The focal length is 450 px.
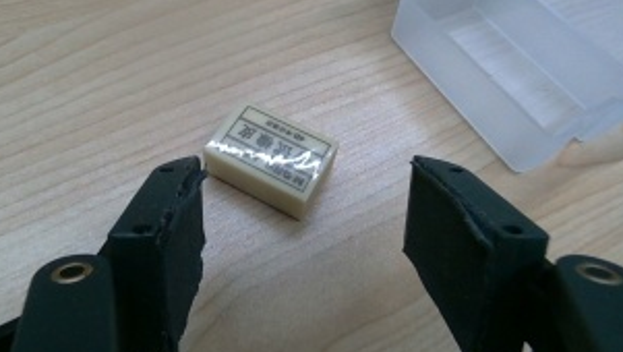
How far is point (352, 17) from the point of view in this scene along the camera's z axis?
175 mm

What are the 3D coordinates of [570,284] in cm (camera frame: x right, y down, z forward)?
(3.5, 1.5, 6.6)

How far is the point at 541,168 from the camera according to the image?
0.489 ft

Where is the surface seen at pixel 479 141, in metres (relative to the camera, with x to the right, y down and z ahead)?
(0.054, -0.011, 0.152)

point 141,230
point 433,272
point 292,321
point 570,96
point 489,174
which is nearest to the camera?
point 141,230

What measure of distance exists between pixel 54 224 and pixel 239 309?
57 mm

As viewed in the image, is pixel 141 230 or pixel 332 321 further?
pixel 332 321

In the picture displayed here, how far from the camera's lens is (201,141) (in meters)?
0.138

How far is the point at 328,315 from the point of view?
117mm

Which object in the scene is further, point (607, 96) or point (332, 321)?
point (607, 96)

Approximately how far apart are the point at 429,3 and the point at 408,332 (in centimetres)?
11.5

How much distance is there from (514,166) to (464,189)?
0.233 feet

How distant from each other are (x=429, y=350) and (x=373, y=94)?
82 mm

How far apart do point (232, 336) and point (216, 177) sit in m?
0.045

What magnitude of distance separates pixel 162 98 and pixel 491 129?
0.347 ft

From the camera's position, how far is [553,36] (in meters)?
0.162

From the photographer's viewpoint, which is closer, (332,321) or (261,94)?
(332,321)

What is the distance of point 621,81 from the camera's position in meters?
0.150

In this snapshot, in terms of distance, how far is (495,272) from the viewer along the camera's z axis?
0.071 m

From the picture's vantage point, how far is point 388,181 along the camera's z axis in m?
0.140

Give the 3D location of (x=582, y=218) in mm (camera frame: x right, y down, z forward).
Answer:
(79, 12, 142)

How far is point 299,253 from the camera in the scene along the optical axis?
124 millimetres

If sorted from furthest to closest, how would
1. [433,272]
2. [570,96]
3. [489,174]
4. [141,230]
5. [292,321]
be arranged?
1. [570,96]
2. [489,174]
3. [292,321]
4. [433,272]
5. [141,230]
